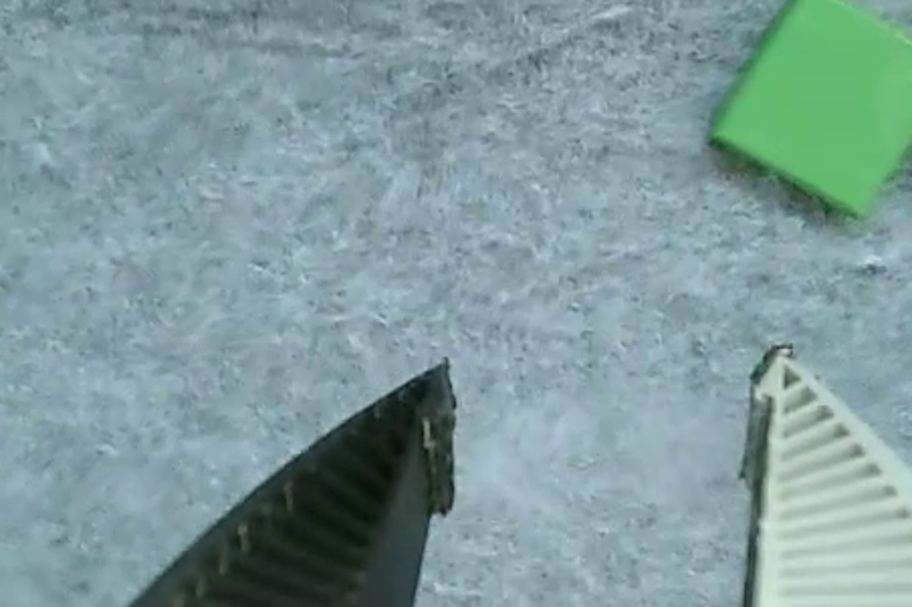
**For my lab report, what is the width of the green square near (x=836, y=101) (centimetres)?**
3.6

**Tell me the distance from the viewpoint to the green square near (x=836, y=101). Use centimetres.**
17.7

